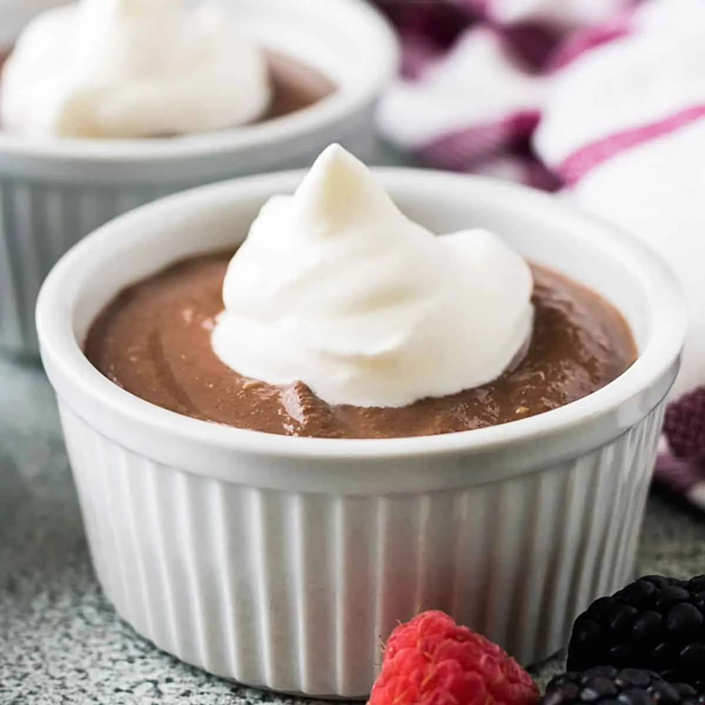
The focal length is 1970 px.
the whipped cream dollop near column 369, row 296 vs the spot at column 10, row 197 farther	the spot at column 10, row 197
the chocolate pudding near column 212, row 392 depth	0.284 m
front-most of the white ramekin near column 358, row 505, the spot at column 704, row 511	the white ramekin near column 358, row 505
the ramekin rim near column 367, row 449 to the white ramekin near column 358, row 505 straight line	0.009 m
